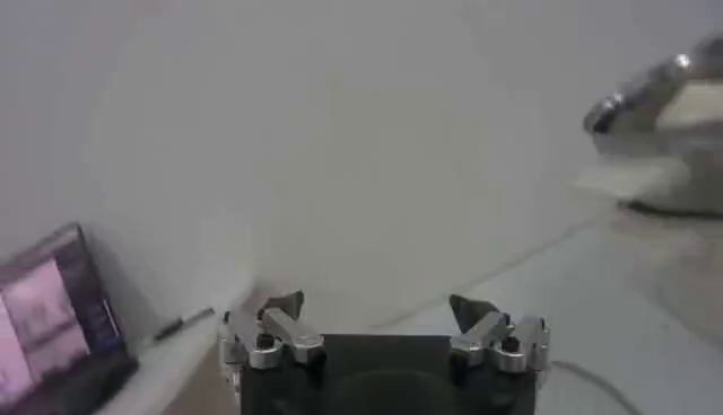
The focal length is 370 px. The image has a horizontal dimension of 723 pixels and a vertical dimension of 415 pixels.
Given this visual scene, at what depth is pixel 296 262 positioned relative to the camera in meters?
0.68

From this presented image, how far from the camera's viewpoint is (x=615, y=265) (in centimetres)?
50.2

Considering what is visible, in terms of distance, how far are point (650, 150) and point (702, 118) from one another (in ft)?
0.45

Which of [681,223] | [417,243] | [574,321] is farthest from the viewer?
[417,243]

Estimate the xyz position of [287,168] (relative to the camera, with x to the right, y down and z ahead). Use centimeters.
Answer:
(-12.1, -6.7, 63.3)

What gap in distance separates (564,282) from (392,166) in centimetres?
31.1

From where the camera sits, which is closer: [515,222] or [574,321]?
[574,321]

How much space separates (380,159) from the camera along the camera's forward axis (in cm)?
62.1

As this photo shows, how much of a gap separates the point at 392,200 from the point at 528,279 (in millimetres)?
250

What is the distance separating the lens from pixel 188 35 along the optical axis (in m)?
0.59

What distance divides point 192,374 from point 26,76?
1.902 ft

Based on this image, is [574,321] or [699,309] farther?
[574,321]

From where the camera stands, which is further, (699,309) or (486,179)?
(486,179)

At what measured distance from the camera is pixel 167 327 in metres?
0.61

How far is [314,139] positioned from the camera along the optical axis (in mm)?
619

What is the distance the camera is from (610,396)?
34.9cm

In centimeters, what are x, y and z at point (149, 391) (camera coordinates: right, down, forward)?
(-22.1, 19.4, 39.0)

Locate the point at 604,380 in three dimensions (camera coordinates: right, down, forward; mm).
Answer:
(244, 172, 367)

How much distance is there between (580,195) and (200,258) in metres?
0.67

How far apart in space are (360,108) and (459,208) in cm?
23.4

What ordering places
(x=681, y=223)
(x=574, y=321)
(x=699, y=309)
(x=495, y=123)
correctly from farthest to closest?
(x=495, y=123)
(x=574, y=321)
(x=699, y=309)
(x=681, y=223)

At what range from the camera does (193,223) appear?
66.7 centimetres

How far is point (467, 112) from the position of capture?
596 millimetres
